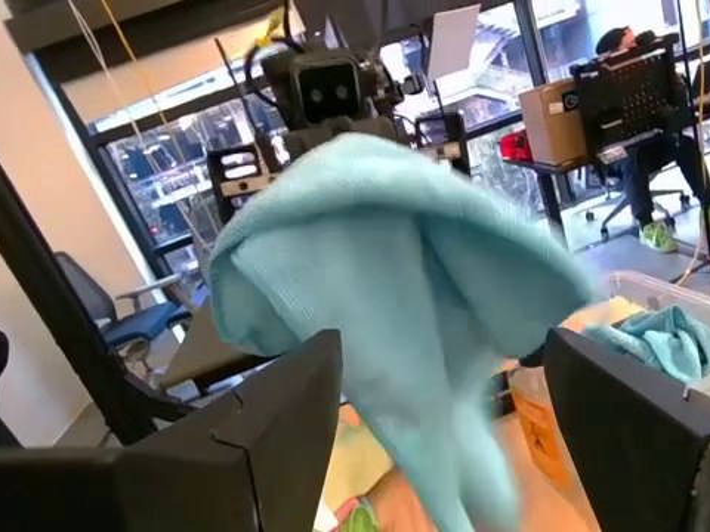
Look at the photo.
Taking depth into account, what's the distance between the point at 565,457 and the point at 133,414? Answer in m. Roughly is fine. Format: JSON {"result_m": 0.52}
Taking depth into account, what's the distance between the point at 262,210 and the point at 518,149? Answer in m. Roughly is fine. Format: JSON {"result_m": 2.72}
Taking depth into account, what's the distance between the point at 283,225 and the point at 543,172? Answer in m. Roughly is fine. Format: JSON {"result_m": 2.37}
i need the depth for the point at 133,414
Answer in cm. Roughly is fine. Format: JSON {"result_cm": 64}
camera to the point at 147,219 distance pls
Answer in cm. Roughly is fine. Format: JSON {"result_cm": 362}
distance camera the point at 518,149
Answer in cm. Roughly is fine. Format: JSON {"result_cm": 262}
